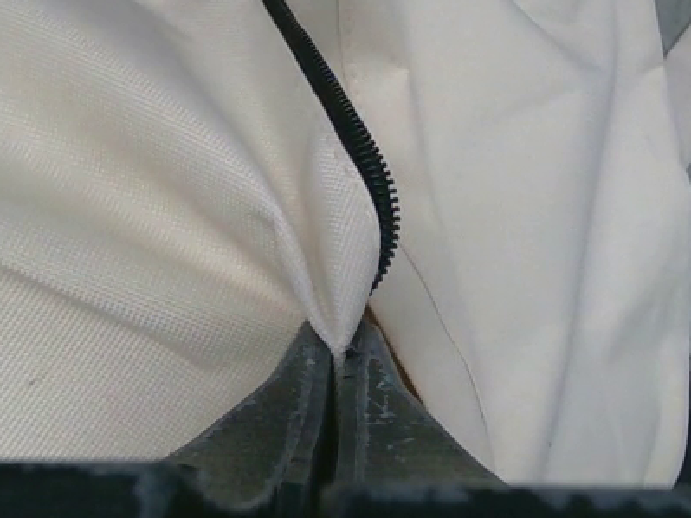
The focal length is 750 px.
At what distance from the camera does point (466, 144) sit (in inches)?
9.70

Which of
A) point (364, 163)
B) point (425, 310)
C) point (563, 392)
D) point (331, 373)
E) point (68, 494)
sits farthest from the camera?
point (563, 392)

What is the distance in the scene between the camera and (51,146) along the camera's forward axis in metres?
0.19

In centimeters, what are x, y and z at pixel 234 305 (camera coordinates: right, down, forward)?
(-2.7, 1.1, 18.4)

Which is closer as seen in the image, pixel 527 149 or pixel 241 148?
pixel 241 148

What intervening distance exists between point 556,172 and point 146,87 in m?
0.15

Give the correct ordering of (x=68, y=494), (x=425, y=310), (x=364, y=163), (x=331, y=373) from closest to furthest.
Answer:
1. (x=68, y=494)
2. (x=331, y=373)
3. (x=364, y=163)
4. (x=425, y=310)

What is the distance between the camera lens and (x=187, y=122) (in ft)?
0.59

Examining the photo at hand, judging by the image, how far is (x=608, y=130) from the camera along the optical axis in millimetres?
289

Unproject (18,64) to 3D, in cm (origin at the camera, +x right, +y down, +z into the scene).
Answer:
(-8.0, -4.8, 18.6)

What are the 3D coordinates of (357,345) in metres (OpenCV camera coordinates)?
(0.002, 0.014, 0.125)

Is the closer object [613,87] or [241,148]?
[241,148]

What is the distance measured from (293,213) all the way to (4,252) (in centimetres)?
6.7

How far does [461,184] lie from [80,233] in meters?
0.12

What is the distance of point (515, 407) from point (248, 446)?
0.17 metres

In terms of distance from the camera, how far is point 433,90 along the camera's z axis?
9.58 inches

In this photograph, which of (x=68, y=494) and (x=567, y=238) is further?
(x=567, y=238)

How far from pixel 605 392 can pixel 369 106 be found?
140 millimetres

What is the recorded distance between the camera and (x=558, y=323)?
0.821ft

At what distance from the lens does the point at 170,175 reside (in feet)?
0.60

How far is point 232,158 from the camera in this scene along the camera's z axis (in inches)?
6.96

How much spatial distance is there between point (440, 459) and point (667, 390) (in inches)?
9.91

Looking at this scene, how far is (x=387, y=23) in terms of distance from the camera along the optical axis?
23.2 cm
